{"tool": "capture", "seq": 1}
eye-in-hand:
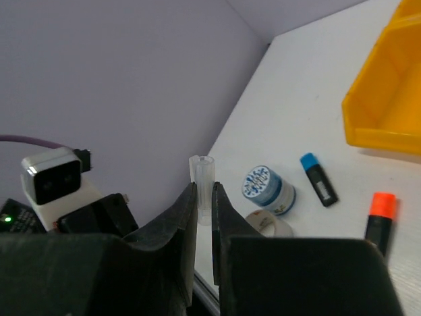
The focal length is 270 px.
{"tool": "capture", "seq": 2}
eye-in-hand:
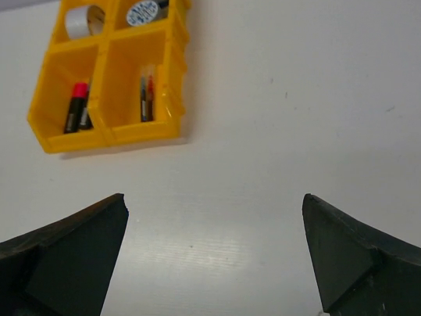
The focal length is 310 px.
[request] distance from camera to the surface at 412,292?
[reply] 0.059 m from the camera.
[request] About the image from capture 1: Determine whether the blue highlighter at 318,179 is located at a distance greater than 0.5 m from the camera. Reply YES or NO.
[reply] NO
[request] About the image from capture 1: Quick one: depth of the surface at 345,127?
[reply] It's 0.384 m away.
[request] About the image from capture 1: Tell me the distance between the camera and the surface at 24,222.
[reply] 0.270 m or so.
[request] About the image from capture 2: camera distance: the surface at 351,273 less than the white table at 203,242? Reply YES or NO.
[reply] YES
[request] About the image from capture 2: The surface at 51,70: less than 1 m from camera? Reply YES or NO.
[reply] YES
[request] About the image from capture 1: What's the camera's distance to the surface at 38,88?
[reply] It's 0.599 m away.
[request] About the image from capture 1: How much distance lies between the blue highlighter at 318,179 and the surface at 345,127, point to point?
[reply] Straight line: 0.090 m.
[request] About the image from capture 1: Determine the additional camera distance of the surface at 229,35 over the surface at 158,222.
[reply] About 0.735 m.
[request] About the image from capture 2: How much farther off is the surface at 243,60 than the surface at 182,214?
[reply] The surface at 243,60 sits 0.078 m further back.
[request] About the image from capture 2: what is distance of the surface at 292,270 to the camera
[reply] Approximately 0.372 m.
